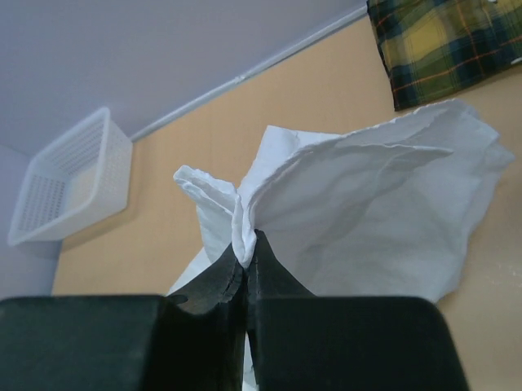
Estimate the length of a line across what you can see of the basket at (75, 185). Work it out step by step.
True size ~ 36.7 cm
Edges: (10, 229), (131, 144)
Apparent size = sqrt((131 - 10)**2 + (229 - 144)**2) = 148 px
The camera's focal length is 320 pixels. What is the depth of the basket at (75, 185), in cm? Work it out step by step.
Distance = focal length * true size / apparent size = 320 * 36.7 / 148 = 79.4 cm
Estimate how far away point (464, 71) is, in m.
0.387
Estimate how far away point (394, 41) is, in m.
0.452
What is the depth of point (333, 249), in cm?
23.4
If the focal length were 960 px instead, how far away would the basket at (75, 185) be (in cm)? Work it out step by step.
Distance = focal length * true size / apparent size = 960 * 36.7 / 148 = 238.1 cm
